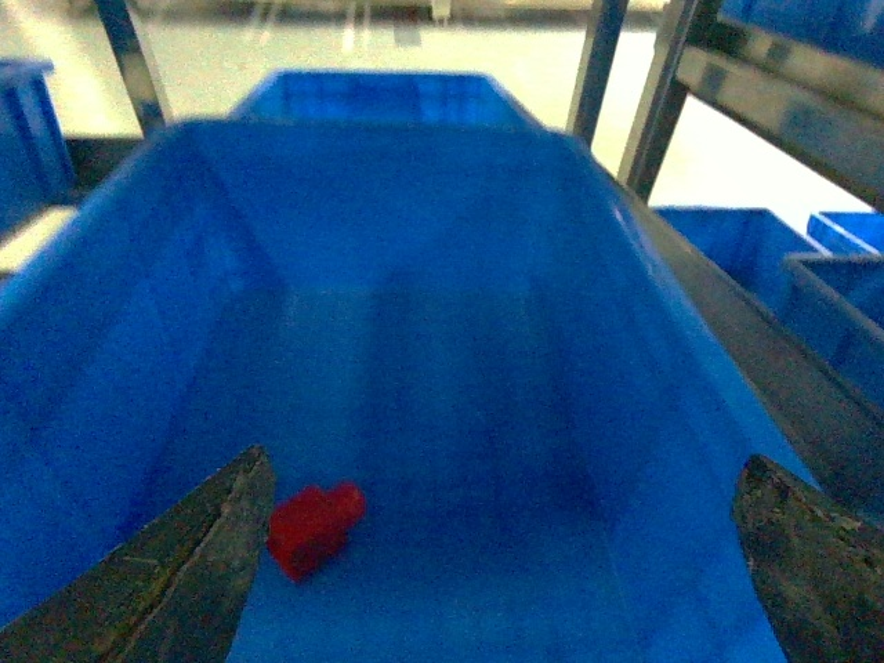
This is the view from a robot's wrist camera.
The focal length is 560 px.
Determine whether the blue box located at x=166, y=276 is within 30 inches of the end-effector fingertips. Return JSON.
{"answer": true}
